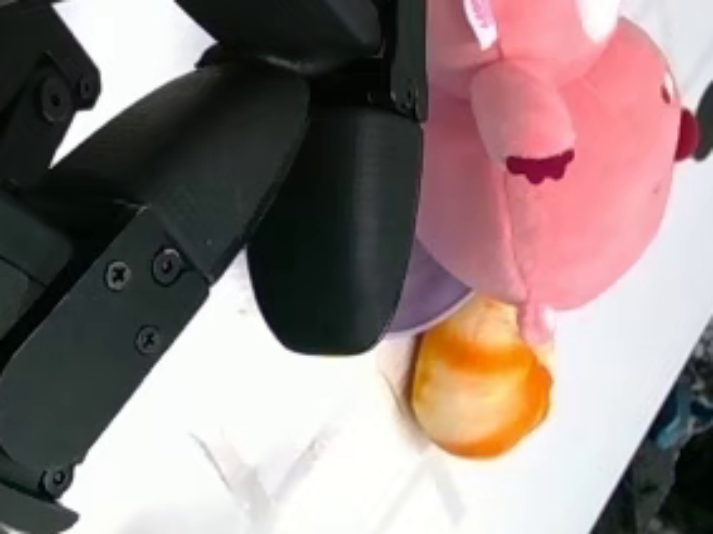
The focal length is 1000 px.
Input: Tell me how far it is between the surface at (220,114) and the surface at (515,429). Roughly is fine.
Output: Close to 15 in.
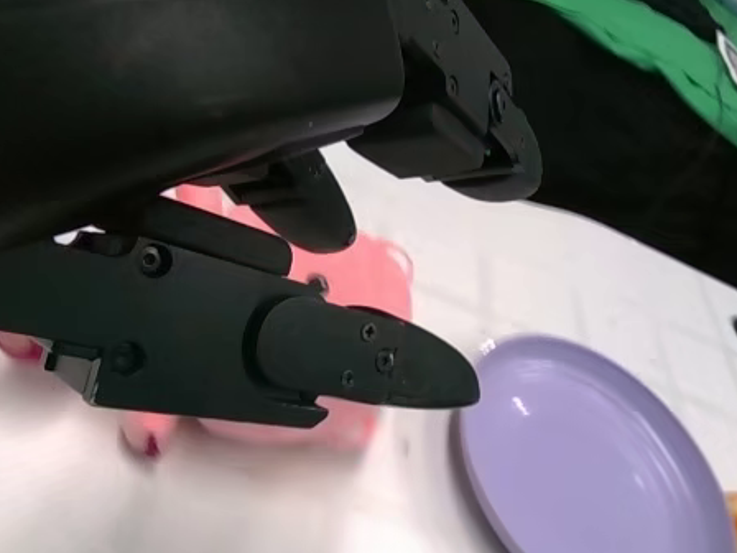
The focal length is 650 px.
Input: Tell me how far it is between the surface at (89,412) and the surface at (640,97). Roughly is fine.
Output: Close to 32 in.
